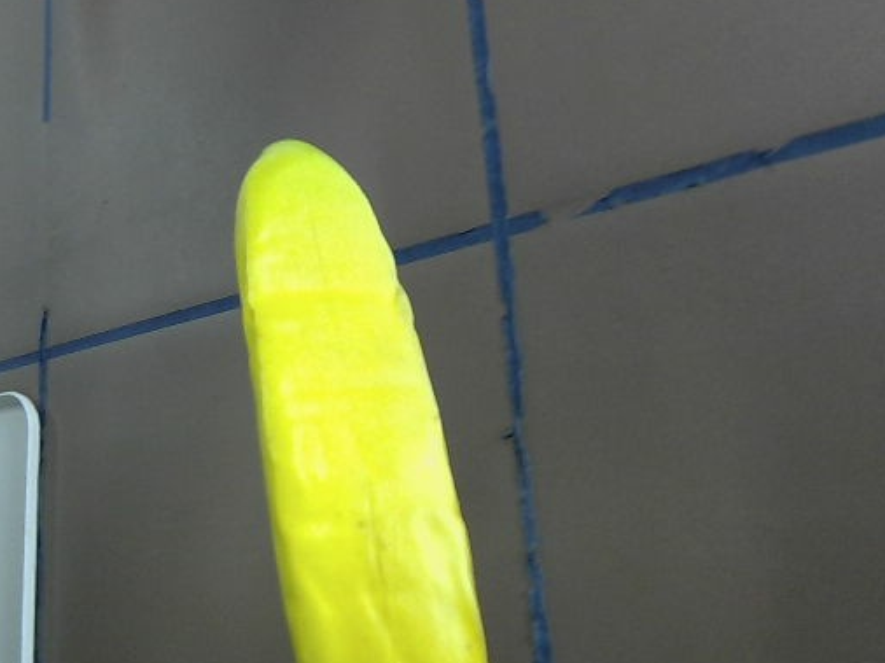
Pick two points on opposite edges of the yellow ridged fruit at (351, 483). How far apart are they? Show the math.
True span ≈ 3.0 cm
Opposite edges: (269, 497), (449, 468)
Span in the image = √((449 − 269)² + (497 − 468)²) = 182 px
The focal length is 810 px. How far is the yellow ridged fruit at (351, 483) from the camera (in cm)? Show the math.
Distance = focal length × true span ÷ span in the image = 810 × 3.0 ÷ 182 = 13.4 cm
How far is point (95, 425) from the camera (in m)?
0.614
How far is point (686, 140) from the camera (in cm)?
38.7
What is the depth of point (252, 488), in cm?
51.7
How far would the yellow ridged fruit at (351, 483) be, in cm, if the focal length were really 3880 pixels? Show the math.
Distance = focal length × true span ÷ span in the image = 3880 × 3.0 ÷ 182 = 64.0 cm
